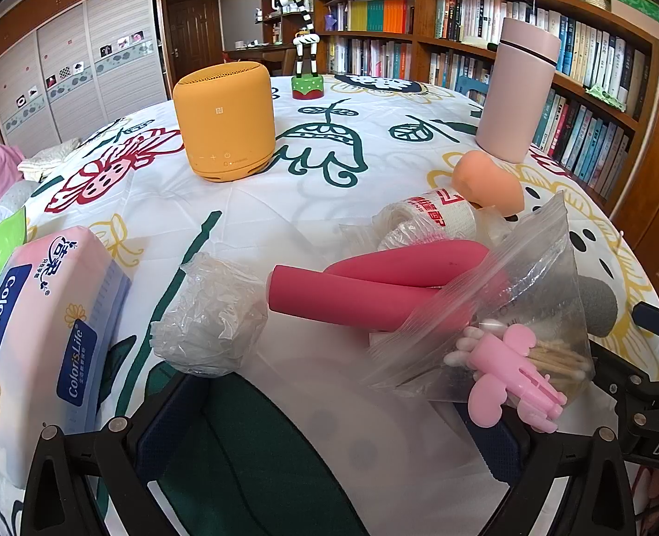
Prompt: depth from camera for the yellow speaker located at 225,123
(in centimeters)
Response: 16.0

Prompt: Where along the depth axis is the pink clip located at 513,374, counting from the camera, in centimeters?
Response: 7.0

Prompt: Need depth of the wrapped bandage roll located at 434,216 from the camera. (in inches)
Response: 4.7

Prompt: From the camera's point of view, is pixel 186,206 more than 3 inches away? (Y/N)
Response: Y

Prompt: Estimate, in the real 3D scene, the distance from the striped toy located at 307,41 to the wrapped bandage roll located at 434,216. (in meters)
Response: 0.335

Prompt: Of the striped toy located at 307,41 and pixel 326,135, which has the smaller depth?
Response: pixel 326,135

